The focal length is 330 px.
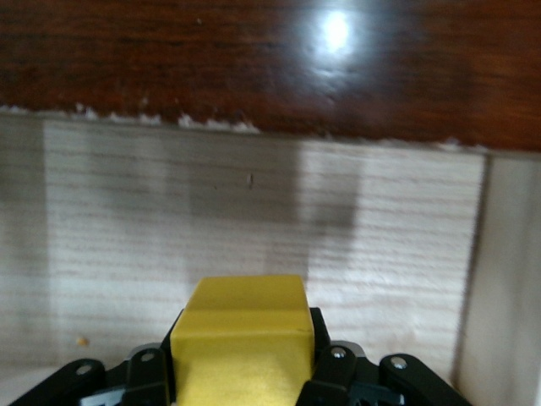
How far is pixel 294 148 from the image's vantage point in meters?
0.17

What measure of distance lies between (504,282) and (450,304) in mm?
30

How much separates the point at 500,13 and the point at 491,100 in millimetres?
39

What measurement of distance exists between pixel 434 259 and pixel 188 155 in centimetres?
14.1

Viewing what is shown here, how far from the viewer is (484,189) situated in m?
0.17

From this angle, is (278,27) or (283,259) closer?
(278,27)

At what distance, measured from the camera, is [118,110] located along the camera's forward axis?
0.516 ft

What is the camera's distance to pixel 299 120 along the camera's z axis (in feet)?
0.52

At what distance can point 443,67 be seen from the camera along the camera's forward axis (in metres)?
0.15

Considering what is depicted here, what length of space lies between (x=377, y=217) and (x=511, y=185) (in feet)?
0.21

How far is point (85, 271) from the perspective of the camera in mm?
176

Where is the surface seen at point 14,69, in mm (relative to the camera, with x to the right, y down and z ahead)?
(-121, -63, 152)

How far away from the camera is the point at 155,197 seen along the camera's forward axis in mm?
171

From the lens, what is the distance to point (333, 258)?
173 millimetres

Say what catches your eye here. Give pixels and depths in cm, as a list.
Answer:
- yellow block (240,338): 11.3 cm

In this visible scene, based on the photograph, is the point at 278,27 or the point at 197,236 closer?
the point at 278,27

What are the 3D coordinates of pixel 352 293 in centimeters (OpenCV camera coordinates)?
(4.3, 4.8, 17.5)
